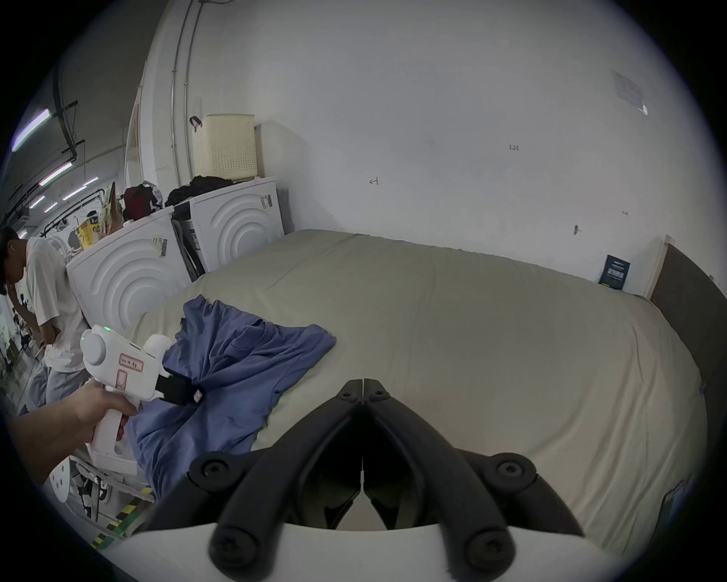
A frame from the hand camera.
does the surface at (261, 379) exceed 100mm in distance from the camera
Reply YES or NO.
YES.
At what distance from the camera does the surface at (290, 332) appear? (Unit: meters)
0.430m.
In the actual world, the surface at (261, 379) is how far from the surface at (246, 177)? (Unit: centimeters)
134.6cm.
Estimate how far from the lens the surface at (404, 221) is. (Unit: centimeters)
101.2cm.
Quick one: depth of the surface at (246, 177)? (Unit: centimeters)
114.6cm.
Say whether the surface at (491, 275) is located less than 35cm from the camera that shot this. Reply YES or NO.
NO.
